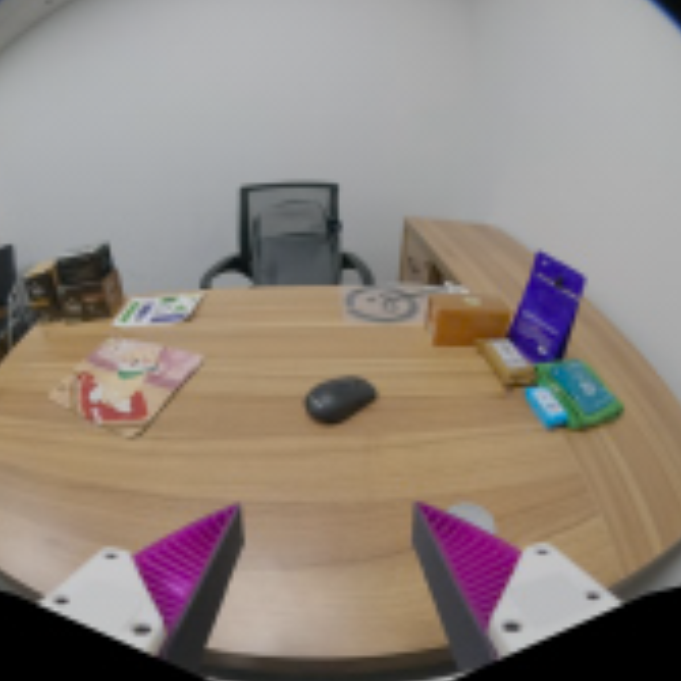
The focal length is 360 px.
(1) Distance from camera to point [556, 140]: does it exceed 200 cm? Write 1 for yes and 0 for no.
Solution: 0
(2) What is the depth value of point [201, 148]?
Solution: Approx. 157.2 cm
(3) Give the pixel coordinates of the dark grey mouse. It may not be in the frame, in which case answer "can't see it".
Solution: [340, 401]
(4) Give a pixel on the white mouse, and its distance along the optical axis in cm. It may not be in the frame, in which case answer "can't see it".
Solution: can't see it
(5) Report the depth value at the wooden conference table seen at [283, 483]. It may not be in the frame, in which case answer "can't see it".
Solution: Approx. 39.2 cm
